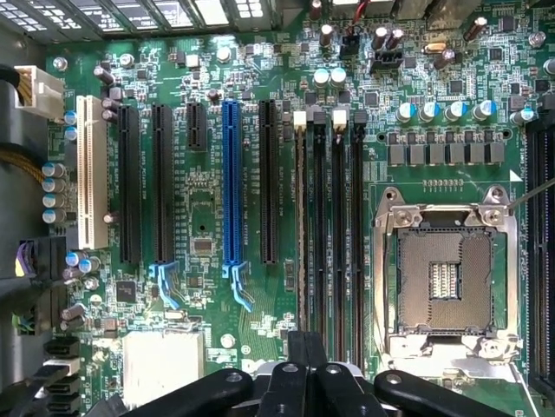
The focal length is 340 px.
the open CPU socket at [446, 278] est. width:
77 mm
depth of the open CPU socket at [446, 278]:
187 mm
